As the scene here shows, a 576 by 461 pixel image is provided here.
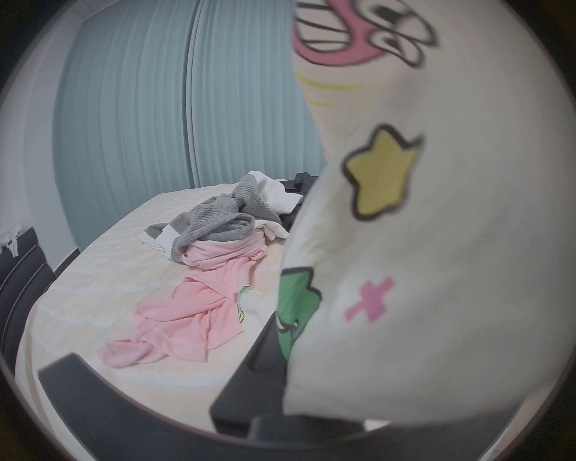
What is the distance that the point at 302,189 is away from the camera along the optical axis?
0.442m

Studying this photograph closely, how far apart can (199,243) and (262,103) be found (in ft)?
4.728

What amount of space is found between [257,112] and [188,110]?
0.590 m

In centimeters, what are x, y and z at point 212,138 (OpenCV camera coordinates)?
(-63.1, -78.2, 112.7)

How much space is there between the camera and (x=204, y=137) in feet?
3.611

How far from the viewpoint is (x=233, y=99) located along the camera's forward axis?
1.027m

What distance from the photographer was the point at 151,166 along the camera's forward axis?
1.029m

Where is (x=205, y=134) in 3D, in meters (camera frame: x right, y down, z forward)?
(-0.687, -0.806, 1.093)

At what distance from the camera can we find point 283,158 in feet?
4.523

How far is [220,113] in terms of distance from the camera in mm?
1053

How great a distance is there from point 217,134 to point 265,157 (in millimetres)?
469

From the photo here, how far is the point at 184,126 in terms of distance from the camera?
0.991 m

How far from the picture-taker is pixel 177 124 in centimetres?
96.1

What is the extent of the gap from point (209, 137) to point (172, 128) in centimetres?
34.2

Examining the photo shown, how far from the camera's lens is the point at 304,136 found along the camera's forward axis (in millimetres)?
1337

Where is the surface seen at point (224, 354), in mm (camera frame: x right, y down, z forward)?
(-67, 133, 132)

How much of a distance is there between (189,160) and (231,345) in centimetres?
144.7
